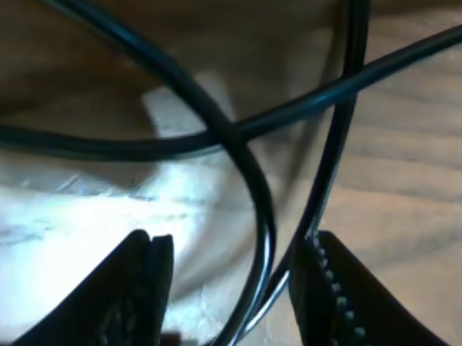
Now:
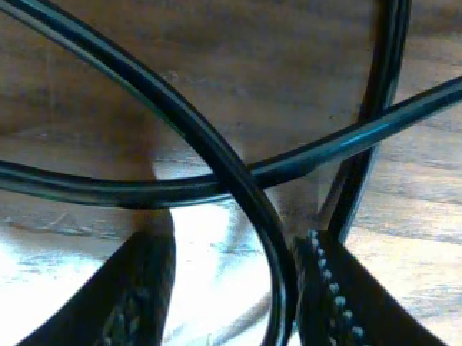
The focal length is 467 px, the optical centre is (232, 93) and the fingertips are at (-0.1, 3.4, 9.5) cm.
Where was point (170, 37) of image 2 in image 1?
[167, 21]
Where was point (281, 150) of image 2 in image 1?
[261, 109]
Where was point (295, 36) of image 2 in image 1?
[272, 18]
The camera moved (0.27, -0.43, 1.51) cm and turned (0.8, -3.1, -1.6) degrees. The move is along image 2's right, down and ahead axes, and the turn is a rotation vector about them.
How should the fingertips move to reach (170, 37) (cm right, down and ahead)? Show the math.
In image 1: (167, 21)
Lens distortion: small
Without the rotation = (167, 21) rotated by (-0.8, 3.1, 1.6) degrees = (195, 27)
Disparity in x = 195 - 170 = 25 px
Pixels from centre = 195 - 232 = -37 px
Depth = (focal length * move right - pixels from centre * move ahead) / disparity = (467 * 0.27 - (-37) * 1.51) / 25 = (126.09 - (-55.87)) / 25 = 181.96 / 25 = 7.3 cm
Right of the camera = (x - centre x) * depth / focal length = (170 - 232) * 7.3 / 467 = -1.0 cm
Down from the camera = (y - centre y) * depth / focal length = (37 - 93) * 7.3 / 467 = -0.9 cm
Offset = (right, down, depth) - fingertips = (-1.0, -0.9, 7.3) - (-0.1, 3.4, 9.5) = (-0.9, -4.3, -2.2) cm
Between the fingers? no
